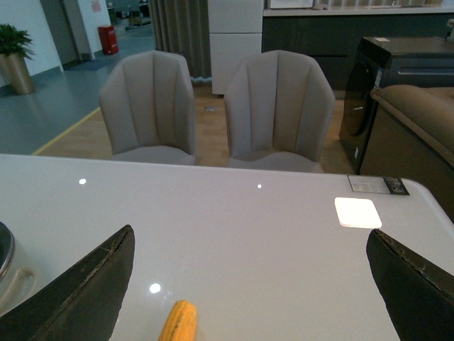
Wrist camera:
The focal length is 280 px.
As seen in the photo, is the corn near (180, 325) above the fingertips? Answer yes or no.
No.
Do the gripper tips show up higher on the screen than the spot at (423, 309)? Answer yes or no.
Yes.
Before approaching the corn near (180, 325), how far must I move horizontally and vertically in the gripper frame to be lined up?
Left 7.0 cm / down 28.7 cm.
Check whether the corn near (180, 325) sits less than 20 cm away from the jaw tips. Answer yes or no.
No.
